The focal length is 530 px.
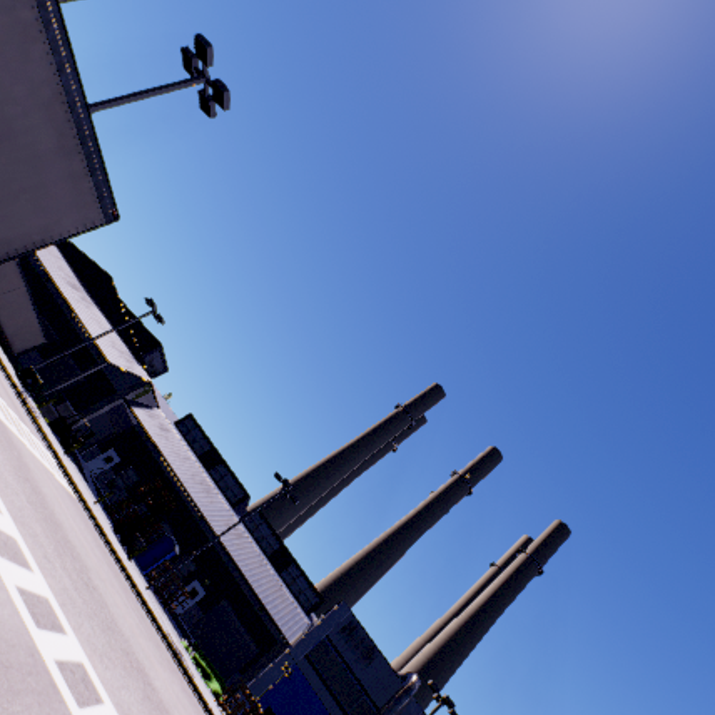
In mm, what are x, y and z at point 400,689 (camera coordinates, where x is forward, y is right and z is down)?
(37133, 2977, 22750)

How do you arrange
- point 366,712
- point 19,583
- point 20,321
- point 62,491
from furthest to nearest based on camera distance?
point 20,321 → point 366,712 → point 62,491 → point 19,583

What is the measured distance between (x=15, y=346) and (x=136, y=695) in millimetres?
41008

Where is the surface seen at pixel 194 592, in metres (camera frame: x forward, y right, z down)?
(45.42, -13.51, 19.51)

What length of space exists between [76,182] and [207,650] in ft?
148

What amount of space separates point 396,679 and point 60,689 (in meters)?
35.6

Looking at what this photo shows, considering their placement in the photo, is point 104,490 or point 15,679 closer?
point 15,679

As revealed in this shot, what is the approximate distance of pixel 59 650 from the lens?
30.5ft

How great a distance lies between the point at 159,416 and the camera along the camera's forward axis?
166ft

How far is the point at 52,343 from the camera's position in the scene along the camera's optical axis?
47620 mm

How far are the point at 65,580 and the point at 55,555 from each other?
0.99 m

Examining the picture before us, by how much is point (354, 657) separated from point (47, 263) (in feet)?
130

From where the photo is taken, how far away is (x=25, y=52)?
19.3 feet

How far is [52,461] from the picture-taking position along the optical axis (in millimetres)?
27717

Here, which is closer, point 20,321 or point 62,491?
point 62,491

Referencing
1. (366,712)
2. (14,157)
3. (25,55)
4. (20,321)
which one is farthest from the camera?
(20,321)

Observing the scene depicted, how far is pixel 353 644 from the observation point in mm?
38851

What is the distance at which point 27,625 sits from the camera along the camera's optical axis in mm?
8487

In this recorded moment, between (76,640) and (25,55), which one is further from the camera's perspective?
(76,640)

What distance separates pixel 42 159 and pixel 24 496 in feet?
36.3

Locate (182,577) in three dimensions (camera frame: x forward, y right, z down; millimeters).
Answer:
(45874, -14630, 18431)

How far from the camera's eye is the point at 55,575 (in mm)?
12541

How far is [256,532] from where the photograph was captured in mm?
51551
